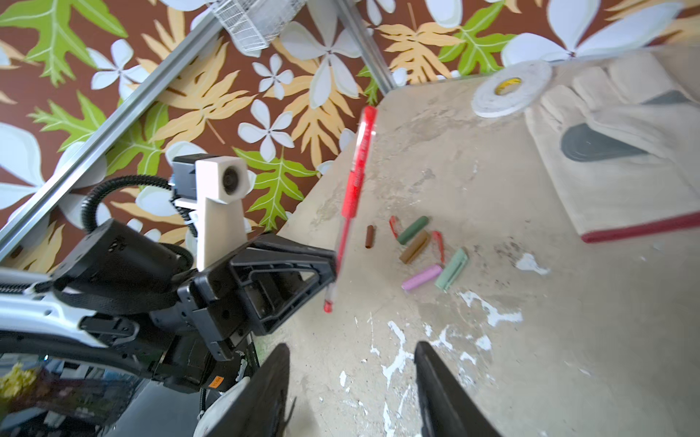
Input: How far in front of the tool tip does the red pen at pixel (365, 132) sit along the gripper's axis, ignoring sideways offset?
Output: 8.2 cm
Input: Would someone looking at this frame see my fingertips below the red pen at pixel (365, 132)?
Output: yes
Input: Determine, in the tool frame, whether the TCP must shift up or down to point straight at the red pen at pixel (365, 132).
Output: up
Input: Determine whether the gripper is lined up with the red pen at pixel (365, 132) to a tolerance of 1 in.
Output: no
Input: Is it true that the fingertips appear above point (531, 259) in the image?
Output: no
